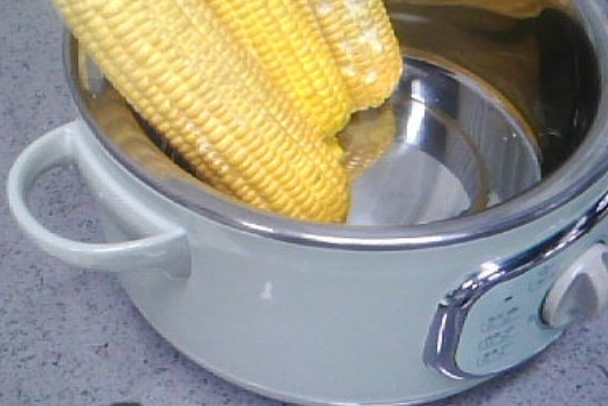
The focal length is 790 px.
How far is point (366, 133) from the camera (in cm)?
42.0
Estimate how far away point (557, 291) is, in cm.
30.3
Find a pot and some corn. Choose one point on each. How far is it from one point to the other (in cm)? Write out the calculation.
Pot: pixel (369, 312), depth ~ 28.3 cm
Corn: pixel (126, 3), depth ~ 27.6 cm
Difference across the image ~ 13.7 cm
Depth difference = 28.3 - 27.6 = 0.7 cm
Distance = sqrt(difference across the image**2 + depth difference**2) = sqrt(13.7**2 + 0.7**2) = 13.7 cm
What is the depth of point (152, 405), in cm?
36.2
